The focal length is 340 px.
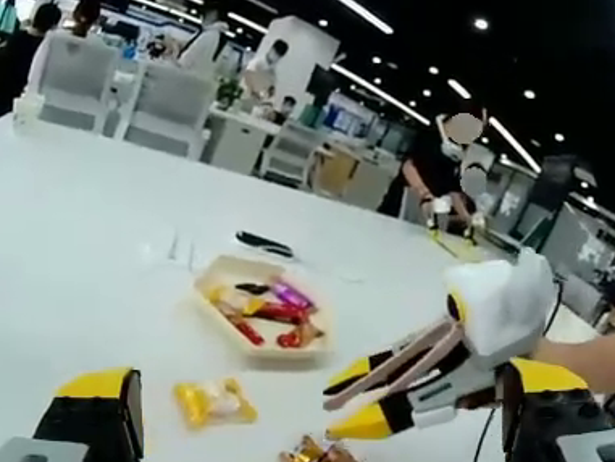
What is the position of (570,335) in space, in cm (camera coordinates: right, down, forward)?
(100.7, 42.2, 99.0)

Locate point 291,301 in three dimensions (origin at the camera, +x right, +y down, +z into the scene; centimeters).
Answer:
(-2.4, 10.4, 50.0)

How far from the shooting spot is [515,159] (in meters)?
4.72

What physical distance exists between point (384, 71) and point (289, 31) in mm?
1662

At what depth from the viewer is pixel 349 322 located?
54.3 centimetres

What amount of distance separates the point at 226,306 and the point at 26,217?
0.33 m

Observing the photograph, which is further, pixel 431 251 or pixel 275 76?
pixel 275 76

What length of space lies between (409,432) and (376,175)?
181.28 inches

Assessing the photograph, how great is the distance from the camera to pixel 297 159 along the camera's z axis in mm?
3202

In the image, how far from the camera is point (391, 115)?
4.96m

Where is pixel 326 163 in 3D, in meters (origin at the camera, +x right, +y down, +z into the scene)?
(0.266, -0.922, 4.664)

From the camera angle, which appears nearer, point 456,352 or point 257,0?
point 456,352

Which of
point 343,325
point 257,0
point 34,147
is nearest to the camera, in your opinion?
point 343,325

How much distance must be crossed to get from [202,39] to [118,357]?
6.782 feet

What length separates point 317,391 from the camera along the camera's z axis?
0.36 meters

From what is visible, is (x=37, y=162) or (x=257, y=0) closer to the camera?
(x=37, y=162)

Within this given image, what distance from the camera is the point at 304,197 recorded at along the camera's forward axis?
1.18 m

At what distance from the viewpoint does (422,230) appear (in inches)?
61.79

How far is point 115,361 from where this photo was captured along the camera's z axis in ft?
0.91

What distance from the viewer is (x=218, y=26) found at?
1.84 meters

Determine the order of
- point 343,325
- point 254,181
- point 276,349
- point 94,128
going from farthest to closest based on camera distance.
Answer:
point 94,128 > point 254,181 > point 343,325 > point 276,349

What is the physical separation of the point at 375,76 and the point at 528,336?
539.4 cm

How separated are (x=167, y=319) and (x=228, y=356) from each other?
8.3 cm
